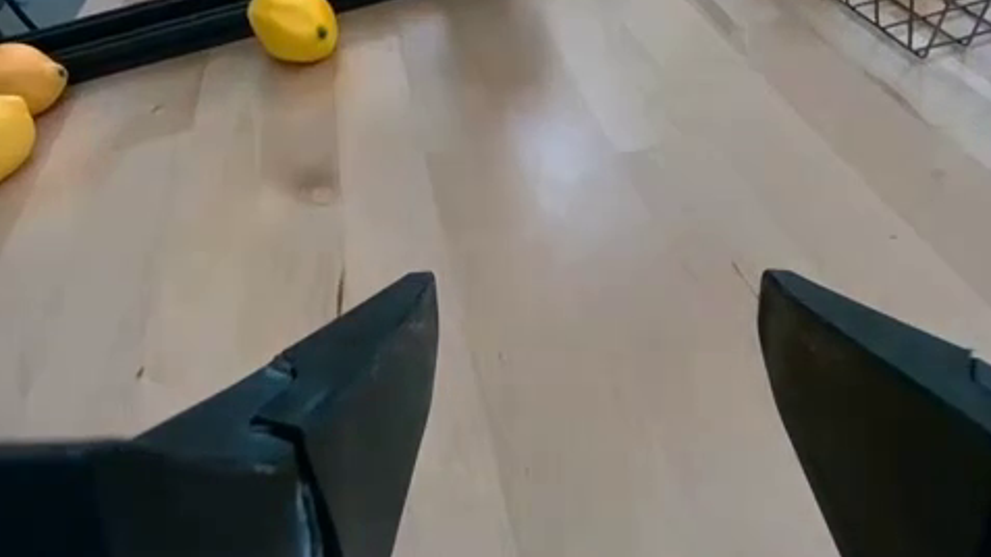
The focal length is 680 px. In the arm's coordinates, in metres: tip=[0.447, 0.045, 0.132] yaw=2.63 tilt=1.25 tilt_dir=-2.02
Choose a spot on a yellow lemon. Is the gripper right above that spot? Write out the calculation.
Yellow lemon: pixel (293, 23)
Where the gripper would land: below the image
Gap right in the image ~ -0.185 m
Gap up in the image ~ 0.340 m
Image right, in the arm's axes = (cos(yaw), sin(yaw)) = (cos(2.63), sin(2.63)) = (-0.872, 0.490)
Image up, in the arm's axes = (-sin(yaw), cos(yaw)) = (-0.490, -0.872)
Move = gap right * image right + gap up * image up = -0.185 * (-0.872, 0.490) + 0.340 * (-0.490, -0.872) = (-0.005, -0.387) m
Target = tip + move = (0.447, 0.045) + (-0.005, -0.387) = (0.442, -0.342) m
Length of the move = sqrt((-0.005)**2 + (-0.387)**2) = 0.387 m
Lined up (within 0.02 m)? 0.387 >= 0.02, so no
